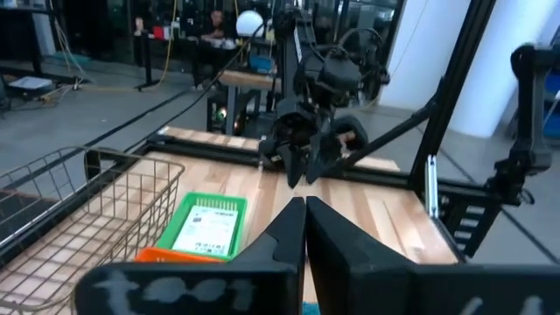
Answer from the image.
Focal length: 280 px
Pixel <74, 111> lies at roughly 10.2 ft from the camera.
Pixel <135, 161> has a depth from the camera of 2.3 ft.
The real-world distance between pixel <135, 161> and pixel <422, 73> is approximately 14.3 ft.
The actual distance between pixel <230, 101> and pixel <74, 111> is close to 7.1 ft.
